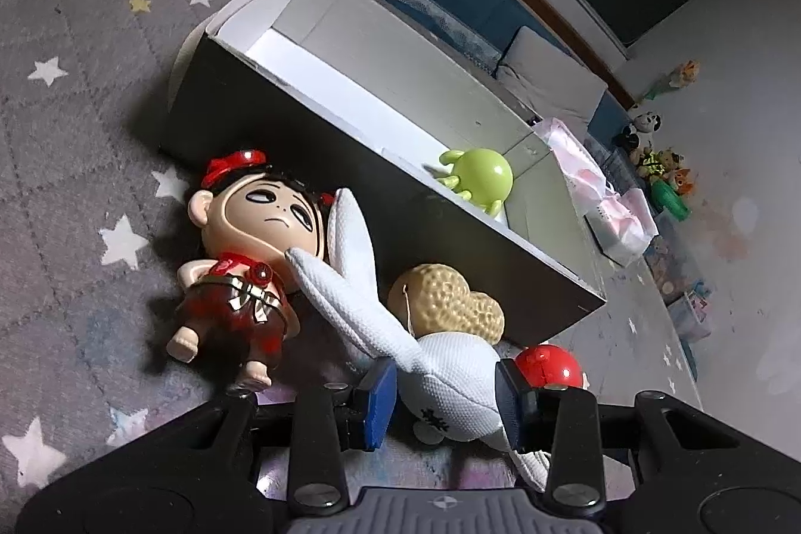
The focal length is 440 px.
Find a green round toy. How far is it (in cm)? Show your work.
Position in the image: (481, 176)
Endpoints: (444, 153), (509, 193)
Apparent size = √((509 − 444)² + (193 − 153)²) = 76 px
True size ≈ 6.1 cm
Distance = focal length × true size ÷ apparent size = 440 × 6.1 ÷ 76 = 35.3 cm
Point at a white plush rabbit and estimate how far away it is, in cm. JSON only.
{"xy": [445, 373], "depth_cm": 18.6}
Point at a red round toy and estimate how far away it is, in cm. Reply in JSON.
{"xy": [545, 365], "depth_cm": 24.9}
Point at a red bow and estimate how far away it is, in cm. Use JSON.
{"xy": [247, 158], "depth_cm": 17.1}
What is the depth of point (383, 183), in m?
0.20
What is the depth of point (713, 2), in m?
2.36
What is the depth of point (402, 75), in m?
0.35
